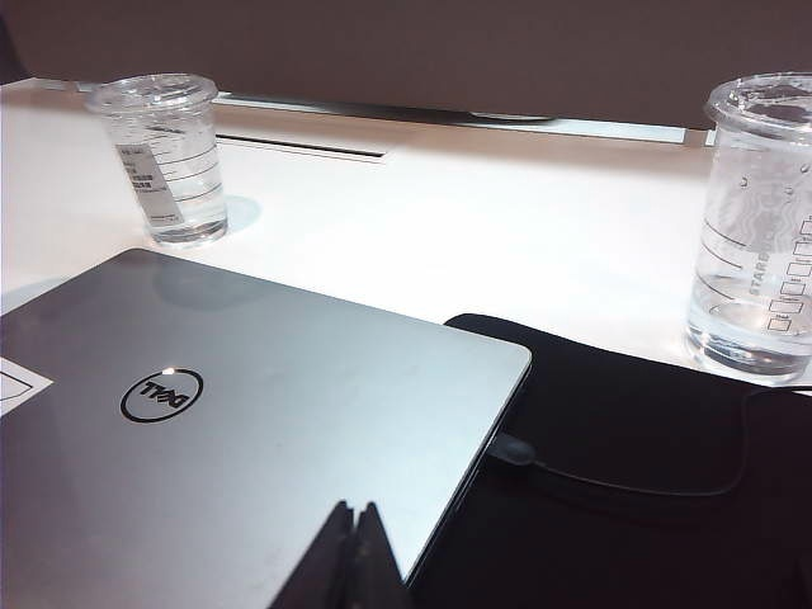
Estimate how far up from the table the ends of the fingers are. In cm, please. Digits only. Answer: 13.7
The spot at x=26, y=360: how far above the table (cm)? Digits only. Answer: 2.2
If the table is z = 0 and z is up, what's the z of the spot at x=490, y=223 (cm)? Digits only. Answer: 0.0
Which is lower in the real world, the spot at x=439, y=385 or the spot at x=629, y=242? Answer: spot at x=629, y=242
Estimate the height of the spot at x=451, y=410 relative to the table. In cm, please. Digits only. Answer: 2.5
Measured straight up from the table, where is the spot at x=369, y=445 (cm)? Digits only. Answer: 2.5
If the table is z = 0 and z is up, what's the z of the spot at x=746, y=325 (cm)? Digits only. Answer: 3.8
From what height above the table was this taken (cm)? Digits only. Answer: 22.1
